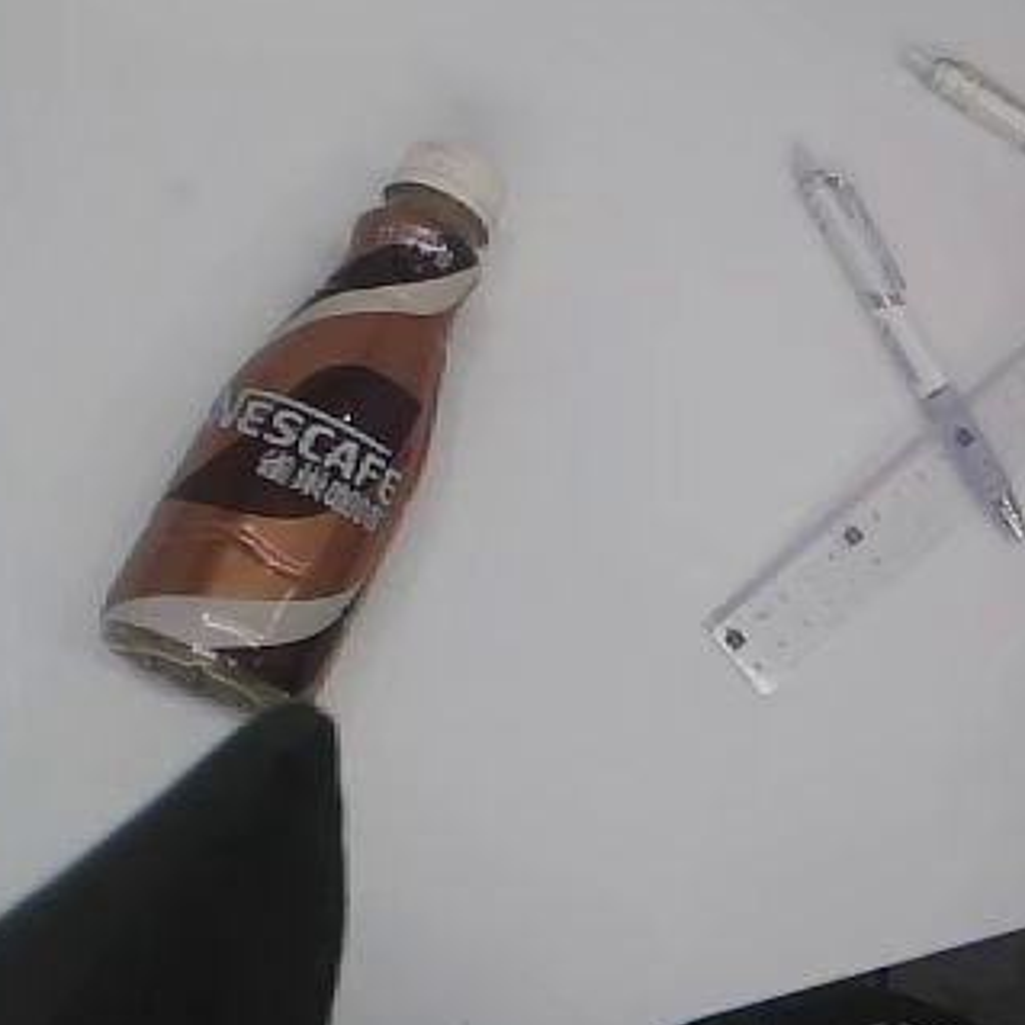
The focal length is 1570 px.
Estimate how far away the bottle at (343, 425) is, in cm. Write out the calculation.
Actual size ≈ 5.3 cm
Endpoints: (238, 373), (422, 465)
Size in pixels = √((422 - 238)² + (465 - 373)²) = 206 px
Distance = focal length × actual size / size in pixels = 1570 × 5.3 / 206 = 40.4 cm
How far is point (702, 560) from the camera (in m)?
0.48
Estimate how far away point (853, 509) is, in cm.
49.5
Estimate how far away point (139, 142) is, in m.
0.47
